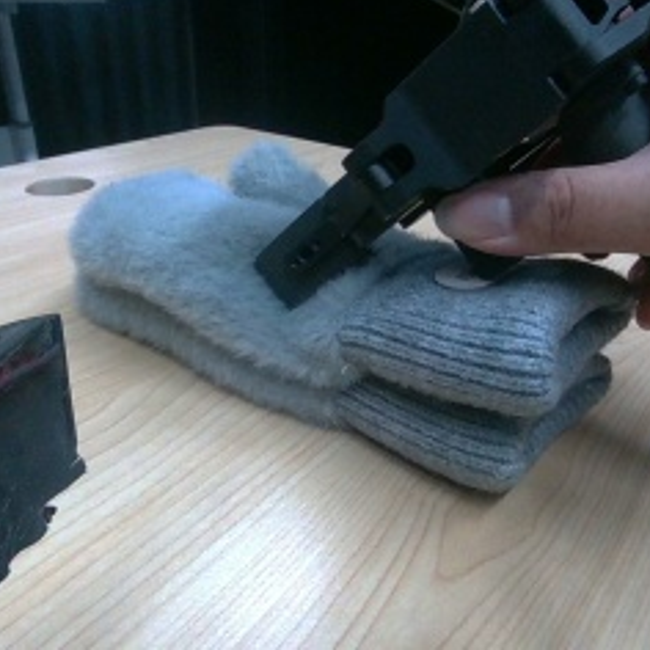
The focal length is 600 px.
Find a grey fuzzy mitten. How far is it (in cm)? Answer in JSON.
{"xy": [461, 373], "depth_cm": 16.7}
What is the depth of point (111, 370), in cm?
23.8
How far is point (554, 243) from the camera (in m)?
0.150
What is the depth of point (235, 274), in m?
0.213
